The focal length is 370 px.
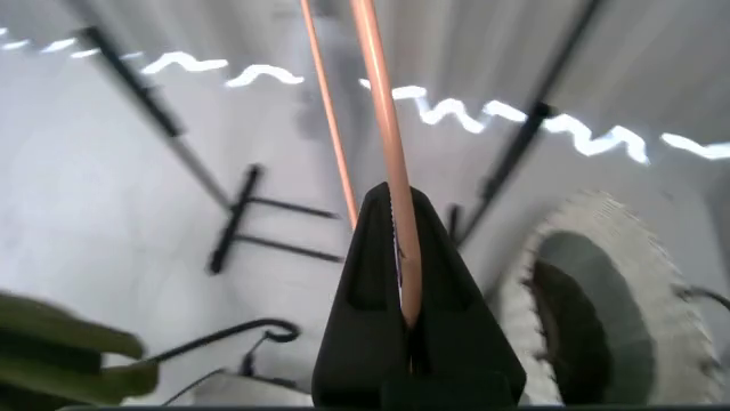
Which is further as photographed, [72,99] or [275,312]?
[72,99]

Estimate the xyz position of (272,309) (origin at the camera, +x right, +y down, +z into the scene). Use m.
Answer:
(-0.273, 0.325, 1.144)

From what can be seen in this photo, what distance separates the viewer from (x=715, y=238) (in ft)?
4.173

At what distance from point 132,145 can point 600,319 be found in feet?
5.486

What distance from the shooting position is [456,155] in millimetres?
1398

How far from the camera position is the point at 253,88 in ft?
5.050

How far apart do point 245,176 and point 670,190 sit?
1.583 meters

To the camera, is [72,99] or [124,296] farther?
[72,99]

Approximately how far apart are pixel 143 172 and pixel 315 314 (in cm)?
83.8

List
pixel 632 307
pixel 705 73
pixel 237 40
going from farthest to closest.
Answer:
pixel 237 40 > pixel 705 73 > pixel 632 307

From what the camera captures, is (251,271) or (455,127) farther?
(455,127)

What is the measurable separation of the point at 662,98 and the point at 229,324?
1.592m

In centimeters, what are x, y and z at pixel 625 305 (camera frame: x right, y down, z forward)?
(65.4, 24.6, 88.8)

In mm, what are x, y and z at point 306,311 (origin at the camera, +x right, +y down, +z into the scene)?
(-166, 327, 1142)

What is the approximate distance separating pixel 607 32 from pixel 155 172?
61.42 inches

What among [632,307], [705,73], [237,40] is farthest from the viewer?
[237,40]

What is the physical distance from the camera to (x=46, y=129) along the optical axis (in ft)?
4.742

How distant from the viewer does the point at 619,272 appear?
2.975ft

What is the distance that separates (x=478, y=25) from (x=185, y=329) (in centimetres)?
128.8

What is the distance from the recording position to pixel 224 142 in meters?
1.420

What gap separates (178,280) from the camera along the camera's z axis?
1.183 m

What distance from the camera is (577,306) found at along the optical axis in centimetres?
100.7

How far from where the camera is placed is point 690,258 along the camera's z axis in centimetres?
123.3
